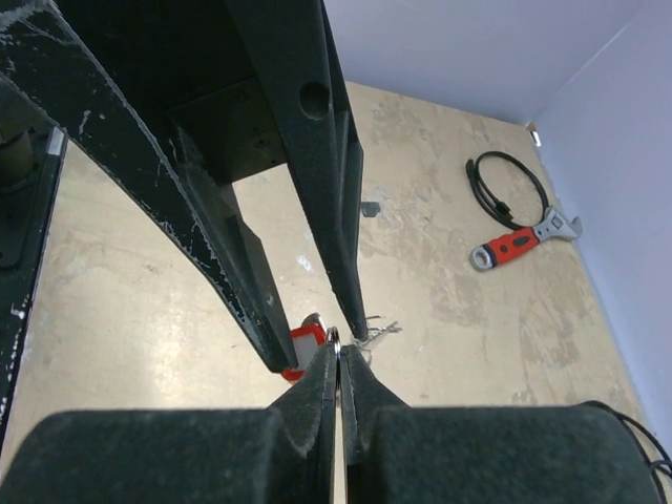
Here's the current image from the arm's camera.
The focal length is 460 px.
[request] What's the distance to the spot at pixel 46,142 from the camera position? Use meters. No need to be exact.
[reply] The spot at pixel 46,142 sits about 0.46 m away.
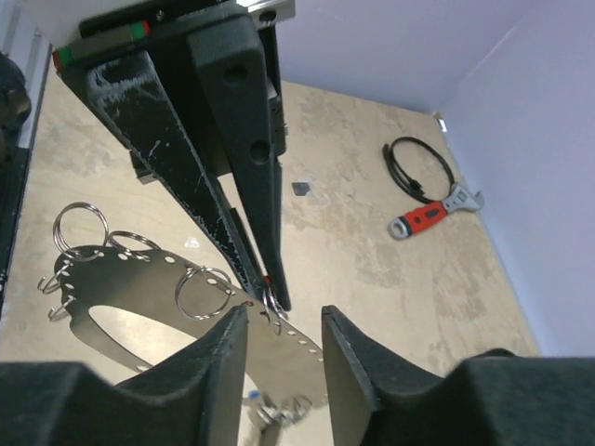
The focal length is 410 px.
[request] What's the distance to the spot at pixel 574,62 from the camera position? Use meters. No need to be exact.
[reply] The spot at pixel 574,62 sits about 0.65 m away.
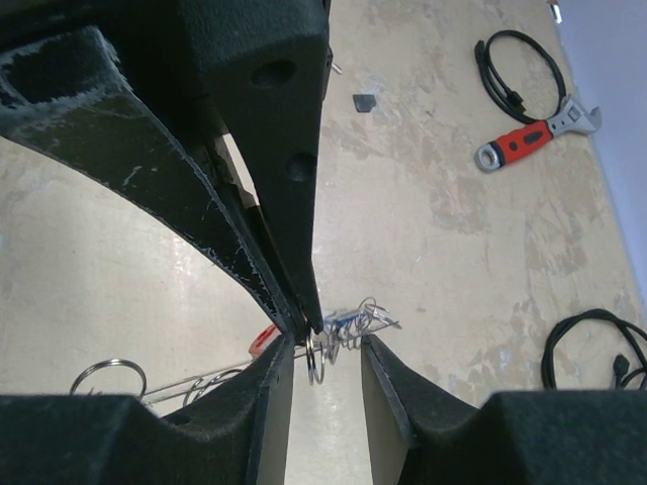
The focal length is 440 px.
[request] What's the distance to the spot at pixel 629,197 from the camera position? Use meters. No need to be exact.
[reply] The spot at pixel 629,197 sits about 0.60 m away.
